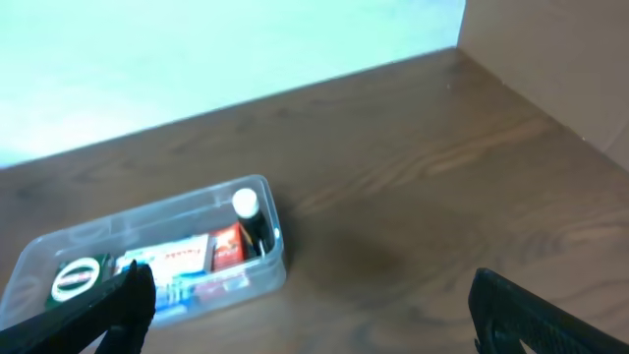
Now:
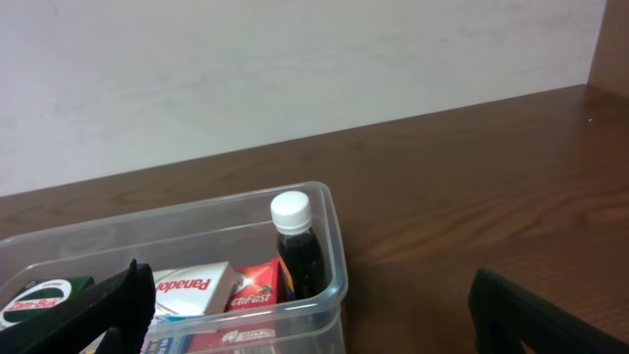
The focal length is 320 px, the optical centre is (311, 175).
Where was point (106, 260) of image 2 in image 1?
[113, 240]
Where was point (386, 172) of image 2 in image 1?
[306, 139]
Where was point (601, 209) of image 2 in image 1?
[436, 163]
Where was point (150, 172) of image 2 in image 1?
[103, 148]
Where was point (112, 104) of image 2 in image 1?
[46, 88]
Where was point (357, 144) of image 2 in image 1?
[282, 110]
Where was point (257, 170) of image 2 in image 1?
[202, 141]
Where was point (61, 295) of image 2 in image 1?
[93, 269]
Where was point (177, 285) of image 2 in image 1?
[179, 254]
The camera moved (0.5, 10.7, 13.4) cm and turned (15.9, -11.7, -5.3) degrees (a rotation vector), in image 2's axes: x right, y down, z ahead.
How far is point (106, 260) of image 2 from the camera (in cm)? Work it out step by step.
Same point in image 1: (113, 240)
Lens distortion: small
With the camera's turn undone = (113, 240) rotated by (-15.9, 11.7, 5.3) degrees = (173, 312)
Parallax in x = 173 - 106 = 67 px
Pixels from centre = 173 - 311 = -138 px
Depth = (focal length * move right - pixels from centre * move ahead) / parallax = (320 * 0.5 - (-138) * 13.4) / 67 = (160 - (-1849.2)) / 67 = 2009.2 / 67 = 30.0 cm
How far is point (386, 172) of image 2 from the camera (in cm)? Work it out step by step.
Same point in image 1: (306, 139)
Lens distortion: small
With the camera's turn undone = (306, 139) rotated by (-15.9, 11.7, 5.3) degrees = (372, 232)
Parallax in y = 232 - 172 = 60 px
Pixels from centre = 232 - 175 = 57 px
Depth = (focal length * move down - pixels from centre * move ahead) / parallax = (320 * 10.7 - 57 * 13.4) / 60 = (3424 - 763.8) / 60 = 2660.2 / 60 = 44.3 cm
